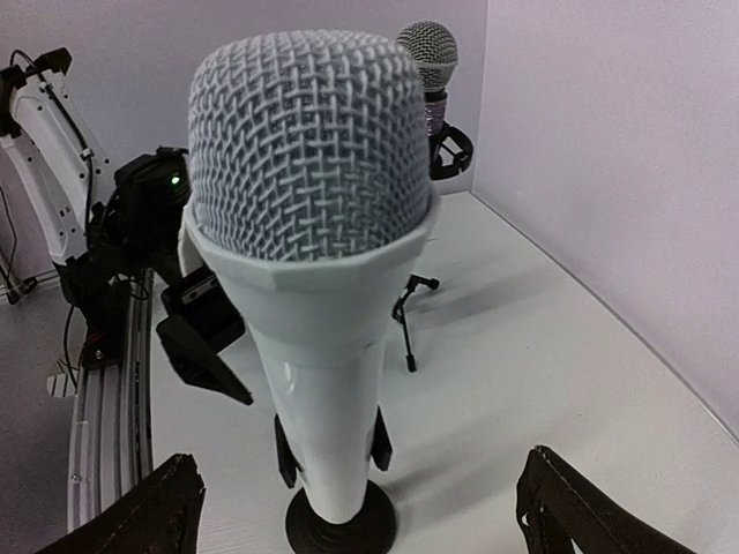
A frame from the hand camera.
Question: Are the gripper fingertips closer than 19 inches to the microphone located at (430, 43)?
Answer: Yes

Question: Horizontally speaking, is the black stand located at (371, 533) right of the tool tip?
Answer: Yes

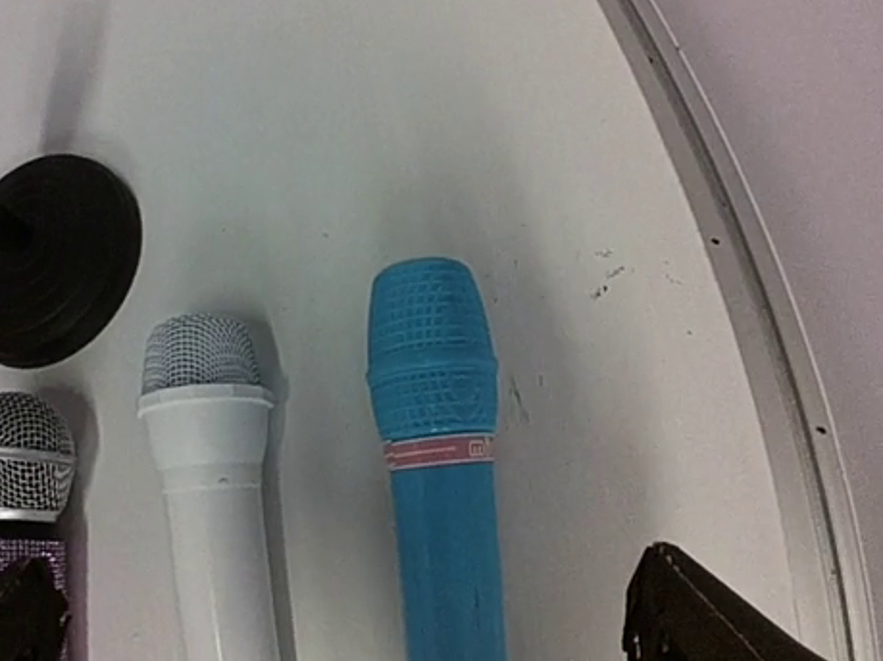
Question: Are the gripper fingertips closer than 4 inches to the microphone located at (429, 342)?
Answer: No

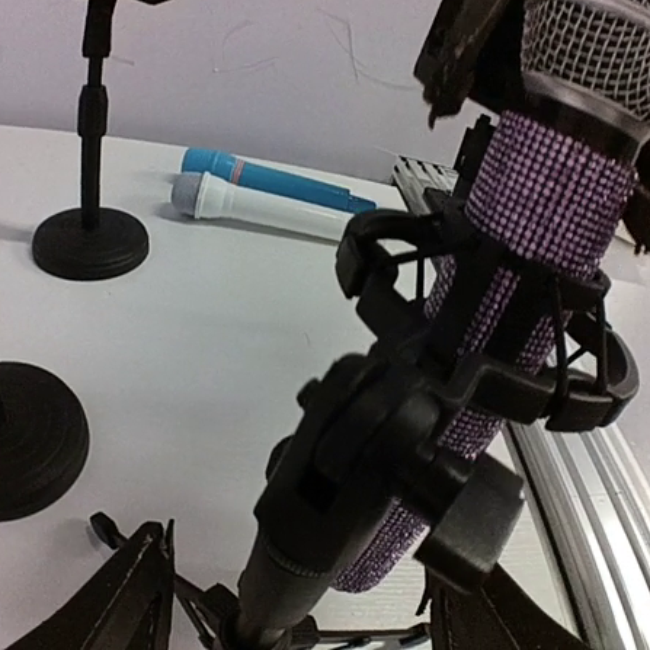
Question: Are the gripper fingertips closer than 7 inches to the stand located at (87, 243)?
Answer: No

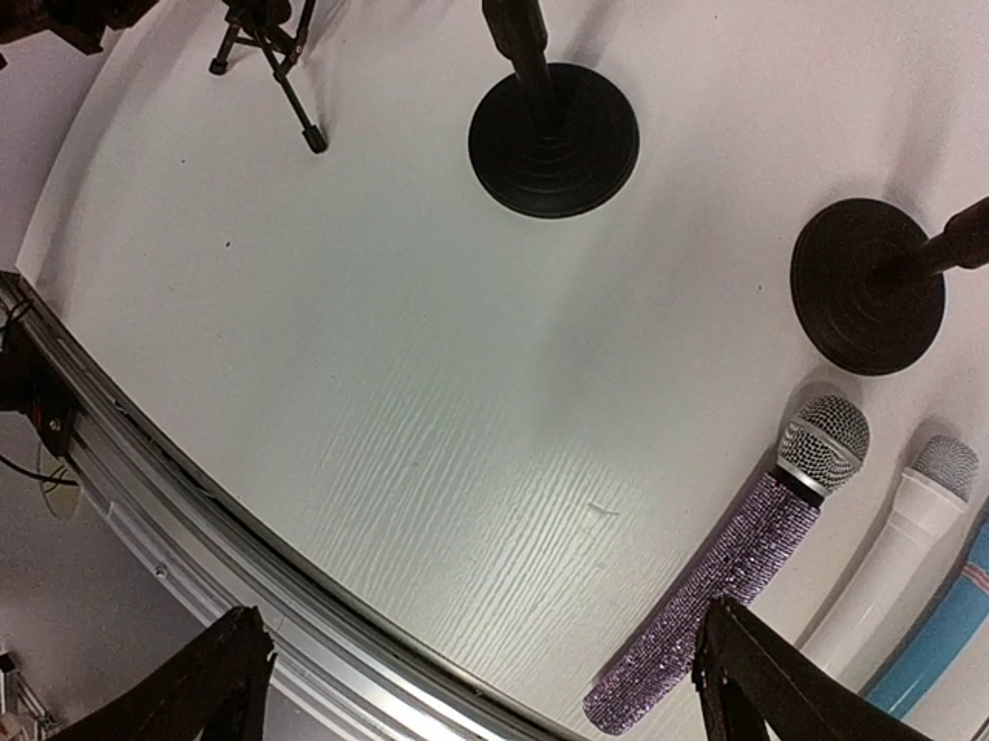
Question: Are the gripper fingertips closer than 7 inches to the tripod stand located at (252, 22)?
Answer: No

